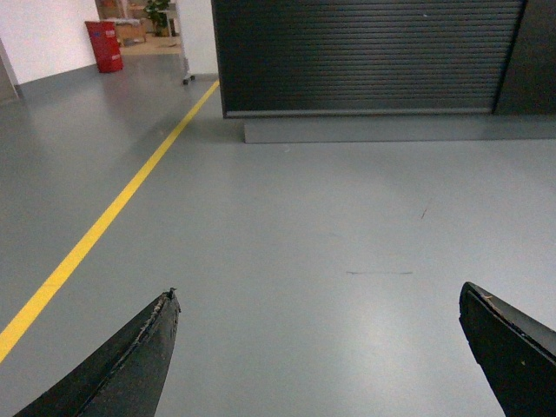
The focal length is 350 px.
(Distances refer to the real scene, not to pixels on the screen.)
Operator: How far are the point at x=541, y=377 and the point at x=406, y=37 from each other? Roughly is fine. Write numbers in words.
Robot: one hundred seventy-eight centimetres
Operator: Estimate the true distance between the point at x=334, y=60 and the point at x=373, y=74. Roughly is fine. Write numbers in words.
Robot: twenty centimetres
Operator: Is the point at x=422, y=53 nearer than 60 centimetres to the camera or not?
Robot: nope
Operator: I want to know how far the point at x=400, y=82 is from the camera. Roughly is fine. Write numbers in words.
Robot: one hundred sixty-seven centimetres
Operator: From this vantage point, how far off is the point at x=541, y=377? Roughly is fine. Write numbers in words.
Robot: seven centimetres
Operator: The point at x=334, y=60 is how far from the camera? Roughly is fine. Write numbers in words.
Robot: one hundred sixty-one centimetres
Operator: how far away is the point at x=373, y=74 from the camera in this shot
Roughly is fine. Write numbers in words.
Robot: one hundred sixty-five centimetres
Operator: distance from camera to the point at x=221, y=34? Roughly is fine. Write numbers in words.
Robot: one hundred fifty-five centimetres
